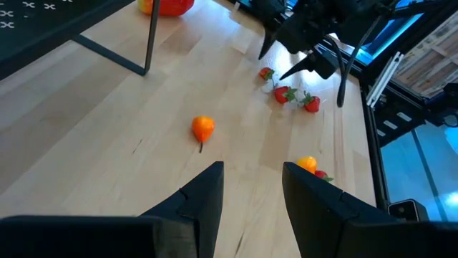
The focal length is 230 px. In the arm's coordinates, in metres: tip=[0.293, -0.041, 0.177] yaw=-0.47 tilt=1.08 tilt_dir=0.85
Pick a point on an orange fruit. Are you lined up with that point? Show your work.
Orange fruit: at (308, 160)
Spot straight below the gripper: (166, 251)
Offset right in the image: about 0.188 m
Offset up in the image: about 0.139 m
Image right, in the arm's axes = (cos(yaw), sin(yaw)) = (cos(-0.47), sin(-0.47)) = (0.892, -0.453)
Image up, in the arm's axes = (-sin(yaw), cos(yaw)) = (0.453, 0.892)
Move = offset right * image right + offset up * image up = 0.188 * (0.892, -0.453) + 0.139 * (0.453, 0.892) = (0.231, 0.039) m
Target = tip + move = (0.293, -0.041) + (0.231, 0.039) = (0.524, -0.002) m
Length of the move = sqrt(0.231^2 + 0.039^2) = 0.234 m
Lined up (within 0.02 m)? 0.234 >= 0.02, so no
